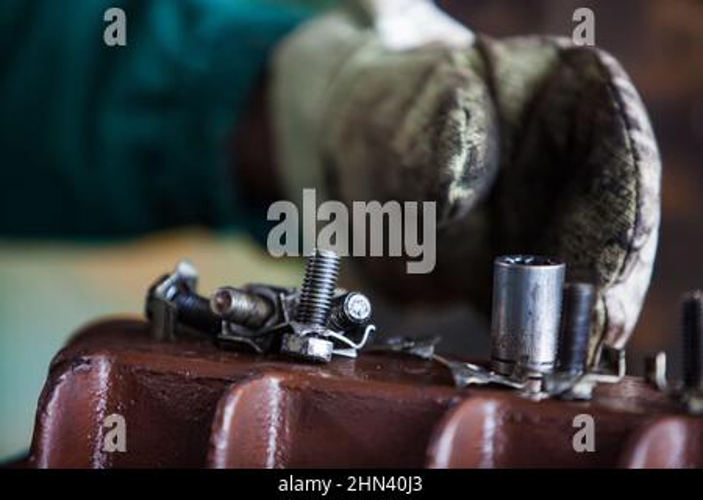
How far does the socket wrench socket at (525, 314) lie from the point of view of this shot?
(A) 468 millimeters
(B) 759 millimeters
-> A
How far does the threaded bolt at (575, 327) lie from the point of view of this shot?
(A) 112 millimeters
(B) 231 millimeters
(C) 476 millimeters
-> C
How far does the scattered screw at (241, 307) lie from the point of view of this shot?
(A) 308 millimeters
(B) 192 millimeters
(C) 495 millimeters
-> C
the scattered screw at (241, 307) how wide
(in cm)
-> 1.0 centimeters
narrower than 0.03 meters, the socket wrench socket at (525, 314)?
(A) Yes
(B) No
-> A
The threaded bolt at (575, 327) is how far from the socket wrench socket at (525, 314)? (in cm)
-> 1.8 centimeters
